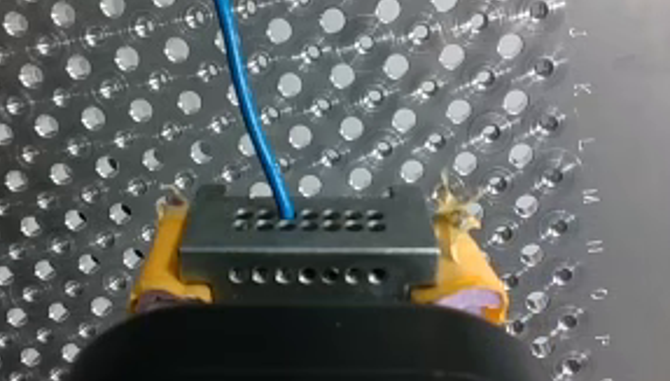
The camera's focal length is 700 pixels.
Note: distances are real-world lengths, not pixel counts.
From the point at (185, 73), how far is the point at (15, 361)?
The point at (185, 73) and the point at (15, 361) sit about 6.2in from each other.
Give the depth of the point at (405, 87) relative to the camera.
The camera is separated from the point at (405, 87) by 10.2in.
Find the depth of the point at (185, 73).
Looking through the camera, the point at (185, 73) is about 10.4in away.
